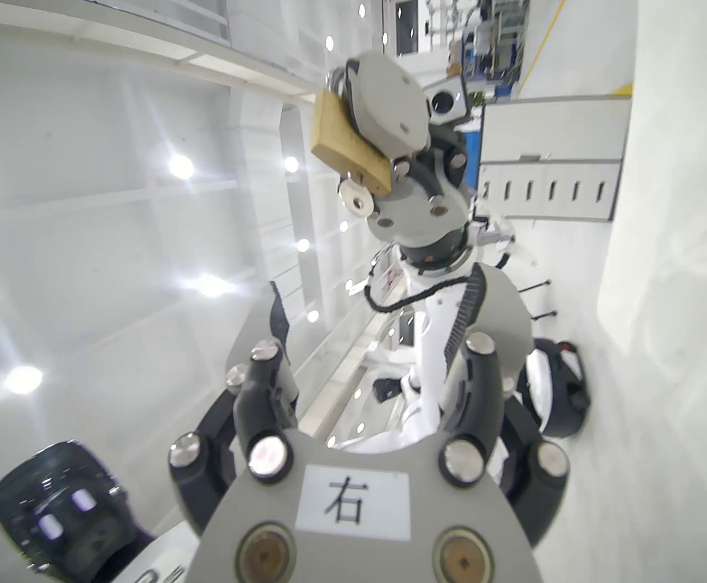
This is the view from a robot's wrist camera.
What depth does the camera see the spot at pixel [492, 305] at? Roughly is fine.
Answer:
about 0.11 meters
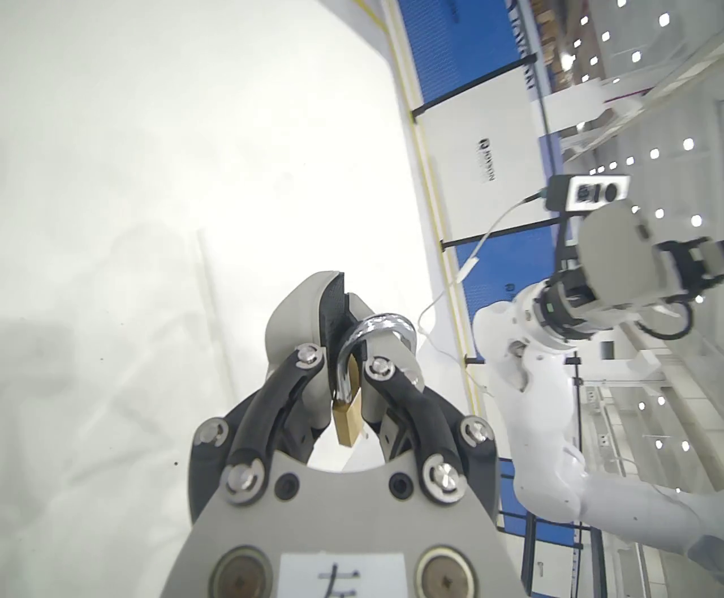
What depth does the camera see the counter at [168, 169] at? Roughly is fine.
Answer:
about 0.18 meters
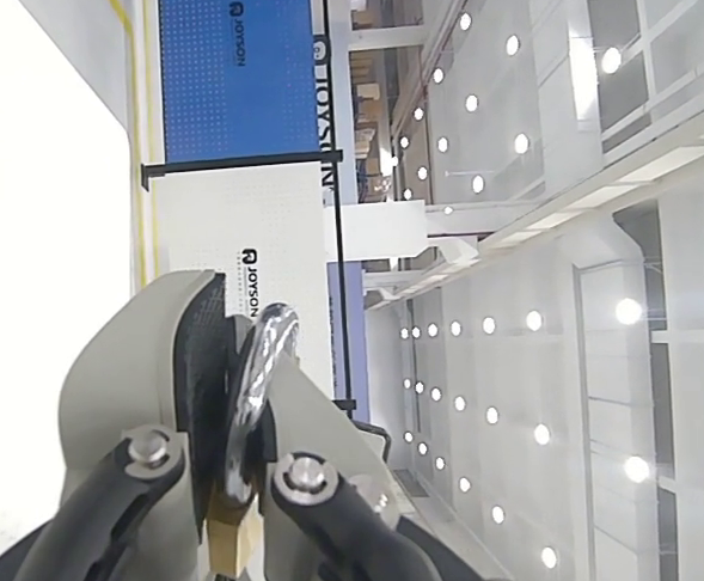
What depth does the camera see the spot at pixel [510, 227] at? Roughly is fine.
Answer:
about 5.85 meters
